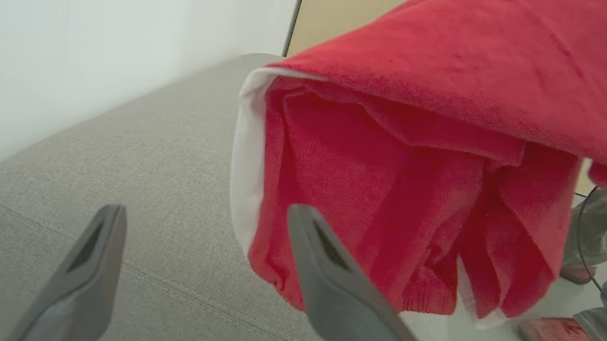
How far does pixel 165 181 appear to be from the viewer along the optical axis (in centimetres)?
44.6

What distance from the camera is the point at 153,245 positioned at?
14.80 inches

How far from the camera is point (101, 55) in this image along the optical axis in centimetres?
61.4

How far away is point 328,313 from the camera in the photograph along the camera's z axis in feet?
0.28

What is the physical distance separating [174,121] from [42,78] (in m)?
0.20

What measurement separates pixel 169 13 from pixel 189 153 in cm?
41.3

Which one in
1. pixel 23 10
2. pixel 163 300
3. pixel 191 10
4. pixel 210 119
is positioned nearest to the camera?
pixel 163 300

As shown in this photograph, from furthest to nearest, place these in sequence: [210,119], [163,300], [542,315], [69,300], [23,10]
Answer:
[542,315] → [210,119] → [23,10] → [163,300] → [69,300]

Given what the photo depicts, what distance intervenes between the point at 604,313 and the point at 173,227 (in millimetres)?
937

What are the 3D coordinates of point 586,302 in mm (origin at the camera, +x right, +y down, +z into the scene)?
(699, 331, 1173)

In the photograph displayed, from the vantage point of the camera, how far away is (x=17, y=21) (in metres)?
0.43

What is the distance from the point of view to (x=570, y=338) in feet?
3.12

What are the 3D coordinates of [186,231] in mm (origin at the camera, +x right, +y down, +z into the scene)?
(-114, 61, 395)

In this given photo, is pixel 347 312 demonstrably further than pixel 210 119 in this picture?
No

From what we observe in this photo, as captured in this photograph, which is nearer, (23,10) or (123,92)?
(23,10)

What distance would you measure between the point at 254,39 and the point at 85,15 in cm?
84.3

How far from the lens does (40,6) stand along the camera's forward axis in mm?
459

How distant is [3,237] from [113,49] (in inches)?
15.19

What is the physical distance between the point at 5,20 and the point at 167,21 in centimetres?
38.7

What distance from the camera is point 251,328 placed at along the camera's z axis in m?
0.36

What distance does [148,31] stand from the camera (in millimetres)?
728

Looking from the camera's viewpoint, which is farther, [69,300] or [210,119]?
[210,119]

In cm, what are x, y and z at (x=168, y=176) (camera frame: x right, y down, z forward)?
(-15.4, 0.7, 45.6)
